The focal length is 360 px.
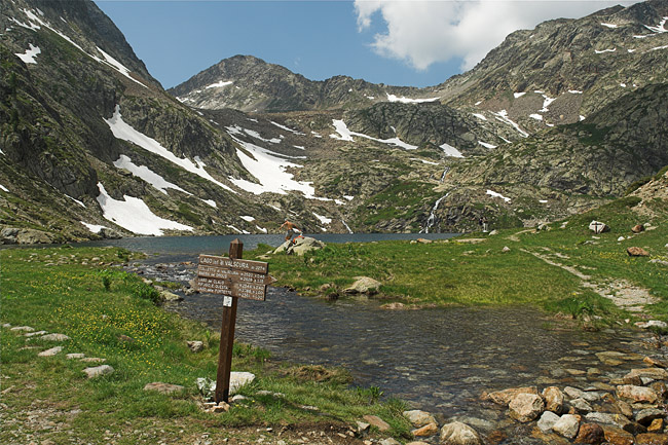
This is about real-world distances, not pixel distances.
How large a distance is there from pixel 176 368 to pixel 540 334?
17993mm

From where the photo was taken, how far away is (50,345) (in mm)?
12797

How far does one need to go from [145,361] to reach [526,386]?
13647 millimetres

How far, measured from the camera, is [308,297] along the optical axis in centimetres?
3078

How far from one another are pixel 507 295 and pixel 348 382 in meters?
19.8

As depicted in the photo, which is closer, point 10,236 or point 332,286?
point 332,286

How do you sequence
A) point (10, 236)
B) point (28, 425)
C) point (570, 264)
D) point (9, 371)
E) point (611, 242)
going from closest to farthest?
1. point (28, 425)
2. point (9, 371)
3. point (570, 264)
4. point (611, 242)
5. point (10, 236)

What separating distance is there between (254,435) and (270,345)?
10138mm

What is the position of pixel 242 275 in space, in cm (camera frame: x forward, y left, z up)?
(1023, 258, -150)

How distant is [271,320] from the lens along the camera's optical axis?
2342cm

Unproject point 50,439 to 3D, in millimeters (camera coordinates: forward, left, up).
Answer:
(7465, 5799, -4442)

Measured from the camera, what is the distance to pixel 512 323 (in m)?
22.0

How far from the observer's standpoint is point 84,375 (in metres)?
10.6

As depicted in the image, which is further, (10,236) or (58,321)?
(10,236)

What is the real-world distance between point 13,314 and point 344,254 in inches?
1264

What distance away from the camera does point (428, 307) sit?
26.6 m

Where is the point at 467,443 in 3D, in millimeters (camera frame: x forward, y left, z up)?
(9391, -3429, -5693)

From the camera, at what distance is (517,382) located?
13516 millimetres

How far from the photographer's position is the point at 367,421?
9930 mm

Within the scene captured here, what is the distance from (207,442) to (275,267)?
3205cm

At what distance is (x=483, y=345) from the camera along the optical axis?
58.9 ft

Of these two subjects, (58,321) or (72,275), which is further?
(72,275)

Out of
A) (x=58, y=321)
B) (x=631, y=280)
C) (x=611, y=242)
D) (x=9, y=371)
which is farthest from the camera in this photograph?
(x=611, y=242)
